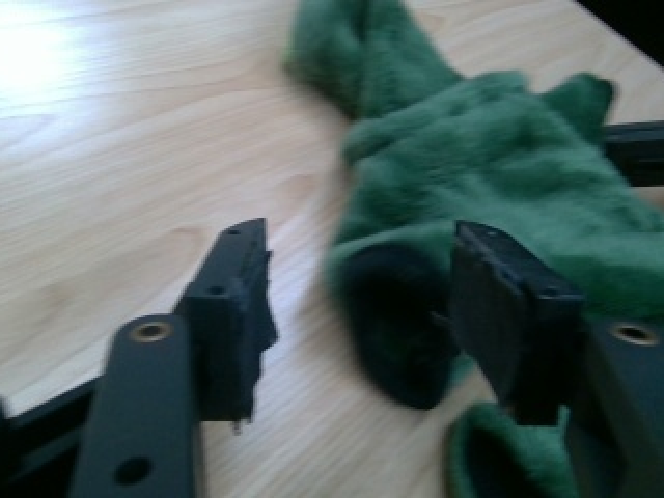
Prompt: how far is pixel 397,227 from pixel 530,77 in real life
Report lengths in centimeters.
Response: 19.0

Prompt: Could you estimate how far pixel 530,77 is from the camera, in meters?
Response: 0.279

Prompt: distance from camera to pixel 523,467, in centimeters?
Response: 11.5

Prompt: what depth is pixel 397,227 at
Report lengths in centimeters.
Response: 15.1

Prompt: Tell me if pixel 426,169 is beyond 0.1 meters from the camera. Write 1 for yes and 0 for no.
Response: 1

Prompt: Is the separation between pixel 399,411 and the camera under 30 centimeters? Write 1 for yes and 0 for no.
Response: 1

